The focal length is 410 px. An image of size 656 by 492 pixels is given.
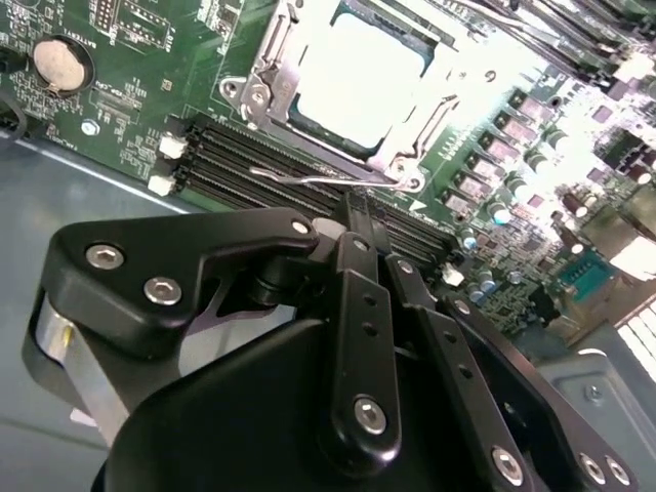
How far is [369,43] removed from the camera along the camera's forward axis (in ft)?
0.51

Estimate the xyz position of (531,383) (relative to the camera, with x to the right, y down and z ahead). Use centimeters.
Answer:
(4.9, 3.3, 9.5)

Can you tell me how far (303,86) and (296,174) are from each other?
0.04 metres

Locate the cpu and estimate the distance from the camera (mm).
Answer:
[354, 71], 161 mm

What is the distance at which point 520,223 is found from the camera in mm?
207

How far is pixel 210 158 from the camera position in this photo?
19.1 centimetres

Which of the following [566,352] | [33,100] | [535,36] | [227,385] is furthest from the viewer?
[566,352]

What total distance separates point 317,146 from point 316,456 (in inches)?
5.73

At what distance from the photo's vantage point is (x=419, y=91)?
166 millimetres

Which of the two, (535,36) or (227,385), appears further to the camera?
(535,36)

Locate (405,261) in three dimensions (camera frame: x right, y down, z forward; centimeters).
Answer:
(2.5, 0.6, 12.7)

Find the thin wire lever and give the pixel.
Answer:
(308,179)

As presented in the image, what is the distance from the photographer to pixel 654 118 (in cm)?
17.5

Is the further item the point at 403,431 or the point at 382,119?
the point at 382,119

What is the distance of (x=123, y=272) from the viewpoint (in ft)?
0.23

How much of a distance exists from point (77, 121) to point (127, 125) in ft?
0.08

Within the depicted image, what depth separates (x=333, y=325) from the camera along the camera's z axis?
0.271ft

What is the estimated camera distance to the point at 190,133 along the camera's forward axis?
6.77 inches

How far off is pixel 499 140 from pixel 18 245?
195 mm
